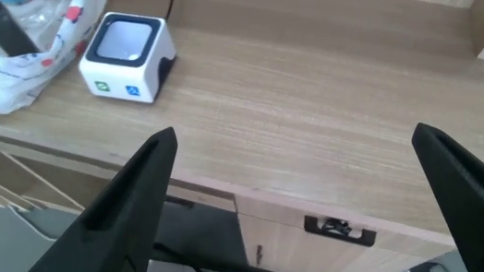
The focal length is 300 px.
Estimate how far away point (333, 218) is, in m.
0.415
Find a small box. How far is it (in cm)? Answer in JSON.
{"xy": [129, 55], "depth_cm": 41.2}
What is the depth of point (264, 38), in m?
0.533
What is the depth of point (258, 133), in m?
0.426
